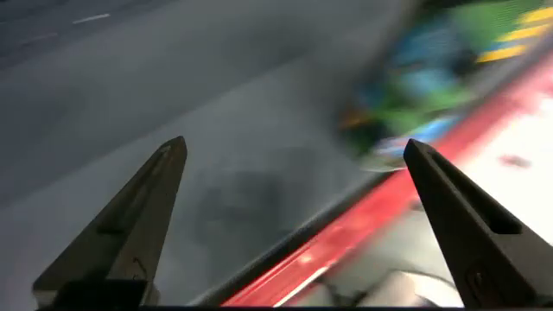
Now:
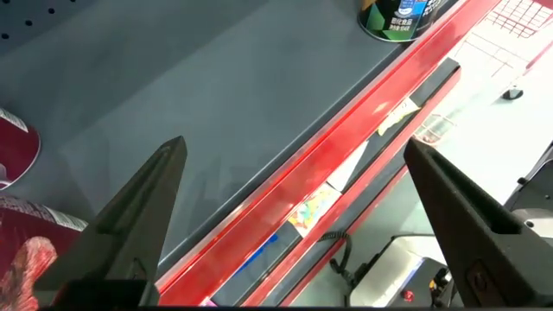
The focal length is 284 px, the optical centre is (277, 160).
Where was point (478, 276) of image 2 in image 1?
on the gripper
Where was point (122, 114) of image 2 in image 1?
[59, 190]
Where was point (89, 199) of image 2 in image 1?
out of view
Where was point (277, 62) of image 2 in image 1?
[247, 161]
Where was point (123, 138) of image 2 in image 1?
[49, 224]
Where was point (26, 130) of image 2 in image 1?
out of view
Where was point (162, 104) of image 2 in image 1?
[107, 187]
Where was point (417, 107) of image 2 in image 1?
hidden
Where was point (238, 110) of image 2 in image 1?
[186, 217]
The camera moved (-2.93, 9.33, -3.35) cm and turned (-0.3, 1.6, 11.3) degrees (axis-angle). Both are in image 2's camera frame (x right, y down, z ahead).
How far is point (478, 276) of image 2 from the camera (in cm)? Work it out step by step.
Match in image 1: it moves with the camera, so can't triangulate
Depth ≈ 8.3 cm
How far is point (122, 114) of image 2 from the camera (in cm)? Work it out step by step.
Match in image 1: (59, 190)
Lens distortion: small
Corrected for the turn = (59, 190) rotated by (0.3, -1.6, -11.3) degrees = (57, 233)
Disparity in y = 233 - 114 = 119 px
Pixels from centre = 233 - 160 = 73 px
Depth = (focal length × move down - pixels from centre × move ahead) / disparity = (284 × 9.33 - 73 × (-3.35)) / 119 = (2649.72 - (-244.55)) / 119 = 2894.27 / 119 = 24.3 cm
